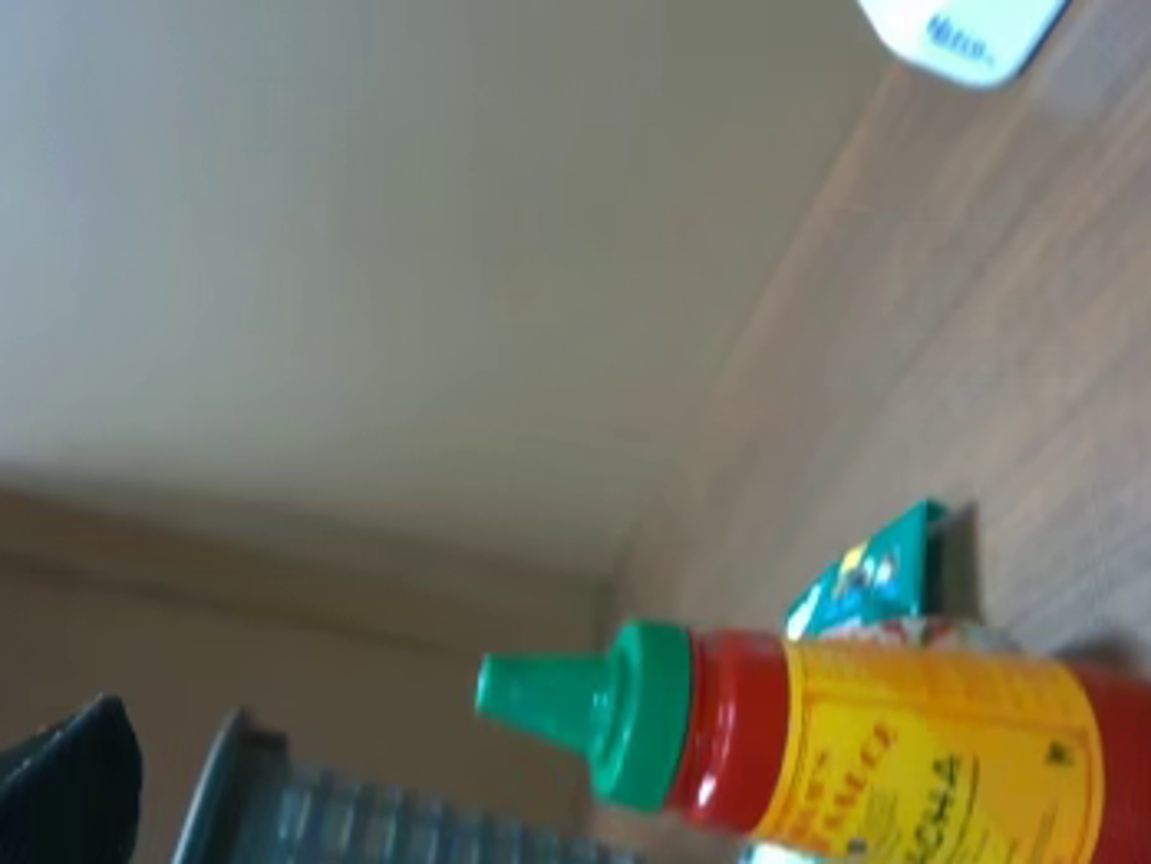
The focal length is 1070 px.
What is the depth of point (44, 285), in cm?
85.2
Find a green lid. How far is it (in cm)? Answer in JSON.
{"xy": [601, 704], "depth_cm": 22.9}
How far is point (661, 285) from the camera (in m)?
0.81
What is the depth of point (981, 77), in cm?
46.6
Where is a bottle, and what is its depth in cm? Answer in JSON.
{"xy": [951, 770], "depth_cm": 22.3}
